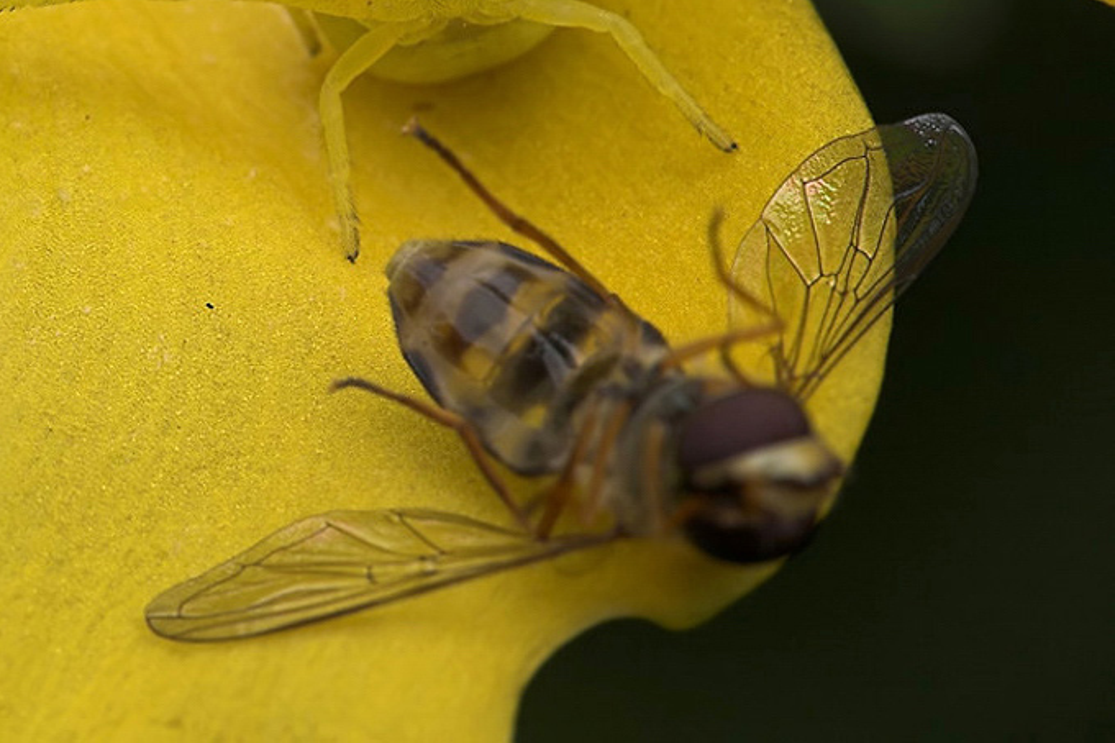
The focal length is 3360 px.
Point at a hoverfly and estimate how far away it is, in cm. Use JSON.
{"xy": [612, 389], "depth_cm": 5.5}
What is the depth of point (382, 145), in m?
0.063
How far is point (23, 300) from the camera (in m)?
0.057
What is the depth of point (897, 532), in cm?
6.7
